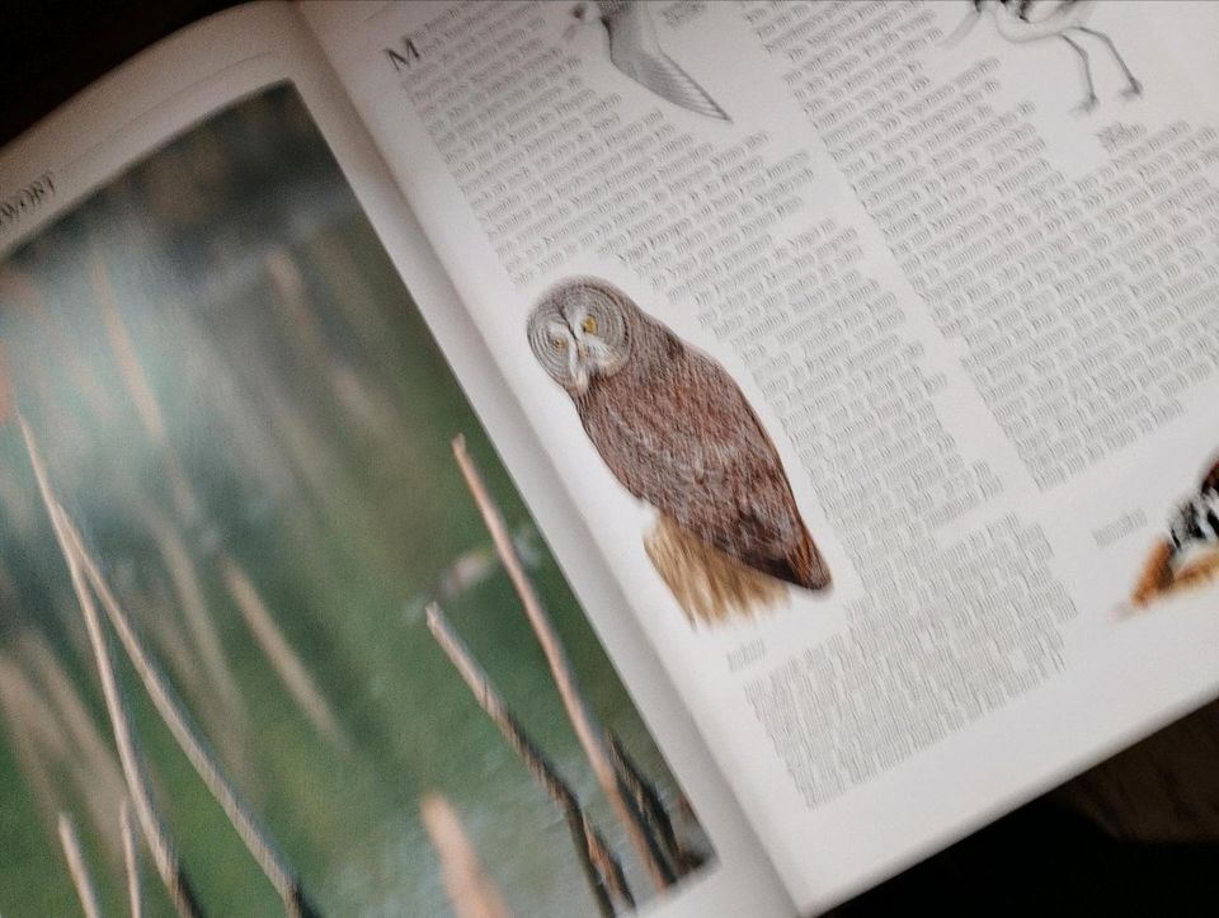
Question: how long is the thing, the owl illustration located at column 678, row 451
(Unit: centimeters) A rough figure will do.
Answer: approximately 8 cm

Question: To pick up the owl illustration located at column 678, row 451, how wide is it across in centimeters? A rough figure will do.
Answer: approximately 3 cm

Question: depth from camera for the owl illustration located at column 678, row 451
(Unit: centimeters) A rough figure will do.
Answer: approximately 30 cm

